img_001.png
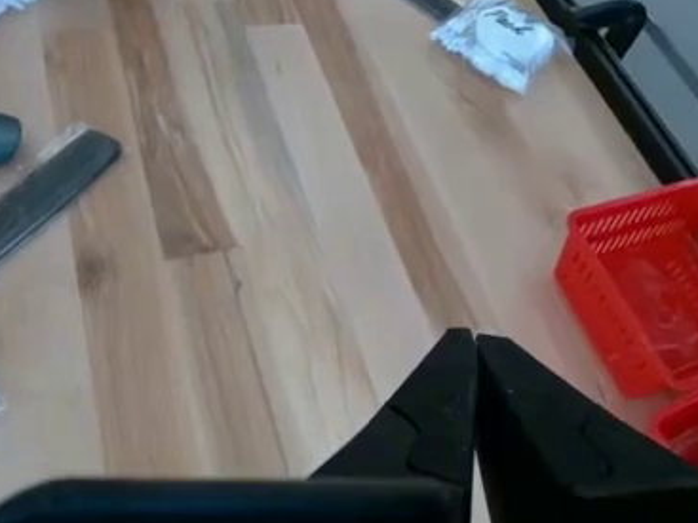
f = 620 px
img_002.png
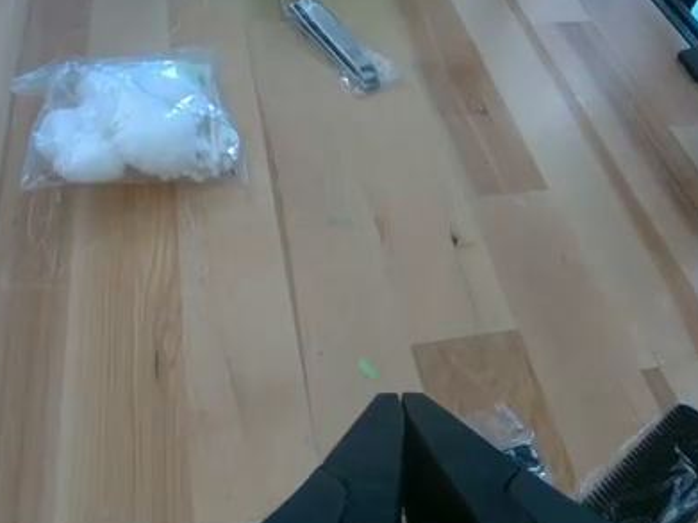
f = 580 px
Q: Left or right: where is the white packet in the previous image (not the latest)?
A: right
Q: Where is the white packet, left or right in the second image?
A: left
